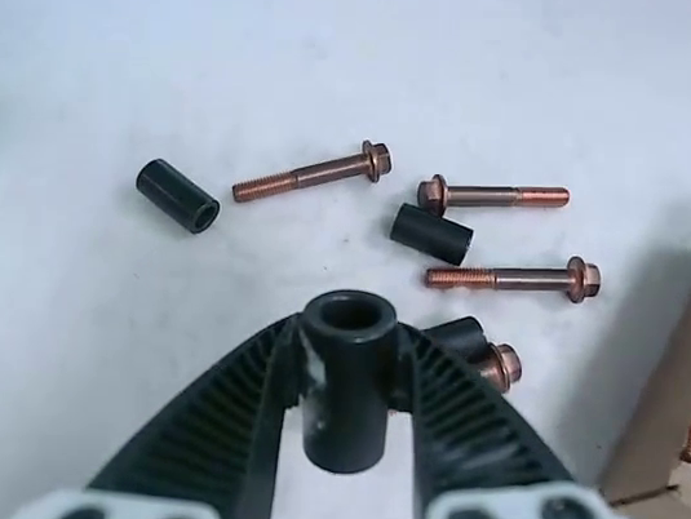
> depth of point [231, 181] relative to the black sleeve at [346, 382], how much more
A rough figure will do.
roughly 15 cm
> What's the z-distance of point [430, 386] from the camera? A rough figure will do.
roughly 11 cm
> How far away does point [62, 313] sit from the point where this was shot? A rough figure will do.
roughly 23 cm
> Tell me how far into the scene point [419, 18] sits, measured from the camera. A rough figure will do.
roughly 33 cm
